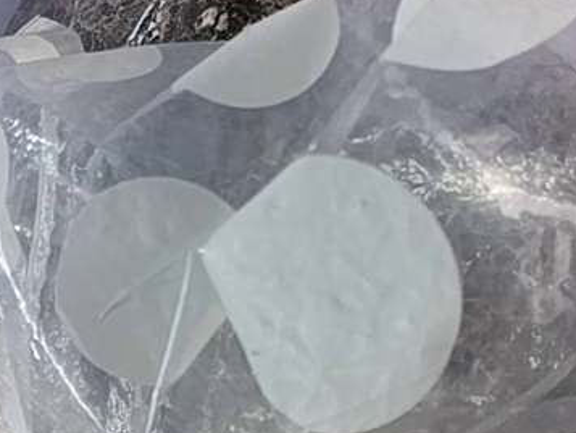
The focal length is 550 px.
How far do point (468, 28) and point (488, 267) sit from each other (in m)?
0.059

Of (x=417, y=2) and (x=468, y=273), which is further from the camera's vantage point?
(x=417, y=2)

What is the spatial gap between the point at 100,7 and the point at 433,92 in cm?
30.1

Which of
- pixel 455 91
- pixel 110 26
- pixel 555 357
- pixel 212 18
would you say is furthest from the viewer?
pixel 110 26

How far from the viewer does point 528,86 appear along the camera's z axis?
0.115m

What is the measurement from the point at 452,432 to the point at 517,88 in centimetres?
7.7

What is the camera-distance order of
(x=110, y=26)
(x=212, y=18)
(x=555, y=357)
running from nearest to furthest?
(x=555, y=357) < (x=212, y=18) < (x=110, y=26)

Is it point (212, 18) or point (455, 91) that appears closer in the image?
point (455, 91)

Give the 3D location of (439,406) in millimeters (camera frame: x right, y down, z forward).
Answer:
(31, 39, 106)

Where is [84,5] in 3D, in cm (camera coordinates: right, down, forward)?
(-15.4, -16.0, 37.9)

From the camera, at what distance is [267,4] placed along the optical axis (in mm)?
208

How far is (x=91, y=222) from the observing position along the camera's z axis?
140 mm

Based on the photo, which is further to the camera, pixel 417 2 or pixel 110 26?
pixel 110 26

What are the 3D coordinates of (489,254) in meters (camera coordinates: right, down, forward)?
(0.043, 0.008, 0.112)

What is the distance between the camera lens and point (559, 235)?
0.350ft

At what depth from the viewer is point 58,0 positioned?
0.443 m

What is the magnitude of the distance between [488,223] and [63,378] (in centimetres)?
11.2

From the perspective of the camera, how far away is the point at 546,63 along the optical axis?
0.373 ft

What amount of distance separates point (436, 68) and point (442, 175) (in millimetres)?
28

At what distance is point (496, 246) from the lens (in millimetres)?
112

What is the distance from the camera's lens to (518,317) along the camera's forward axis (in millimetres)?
106

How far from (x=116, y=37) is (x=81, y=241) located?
210mm

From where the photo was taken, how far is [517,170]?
11.4 centimetres
